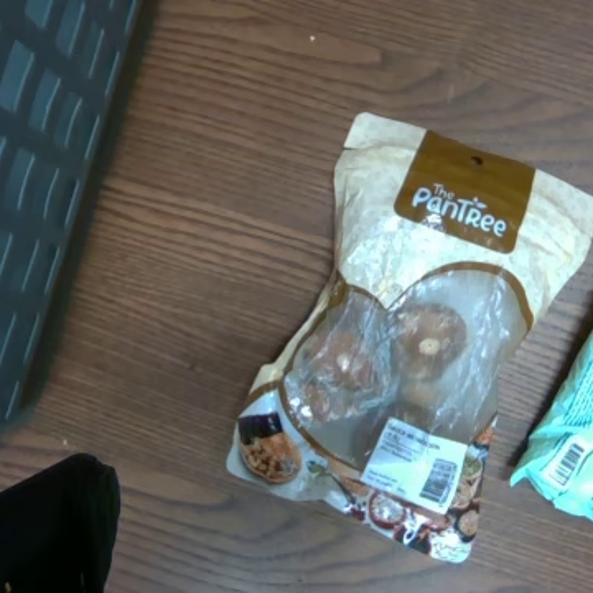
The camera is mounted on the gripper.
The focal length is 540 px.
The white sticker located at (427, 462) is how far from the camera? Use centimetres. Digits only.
27.9
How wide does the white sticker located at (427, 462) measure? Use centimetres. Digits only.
4.8
